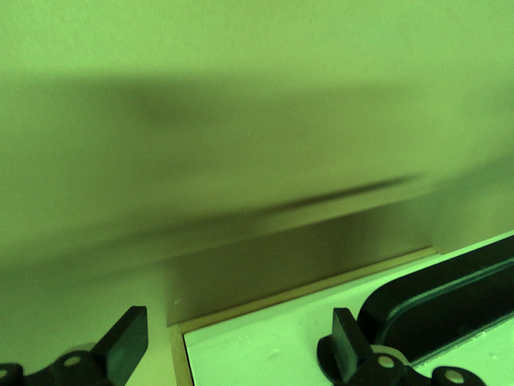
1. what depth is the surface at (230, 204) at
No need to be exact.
10in, roughly.
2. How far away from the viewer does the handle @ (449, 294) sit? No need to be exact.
7in.
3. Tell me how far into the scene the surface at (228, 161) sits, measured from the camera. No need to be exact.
10in or so.
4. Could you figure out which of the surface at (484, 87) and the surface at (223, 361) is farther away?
I think the surface at (484, 87).
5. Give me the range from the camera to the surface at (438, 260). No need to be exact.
Roughly 16in from the viewpoint.
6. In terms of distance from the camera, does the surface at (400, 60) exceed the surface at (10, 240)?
Yes
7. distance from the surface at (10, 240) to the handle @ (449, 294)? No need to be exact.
Close to 11in.
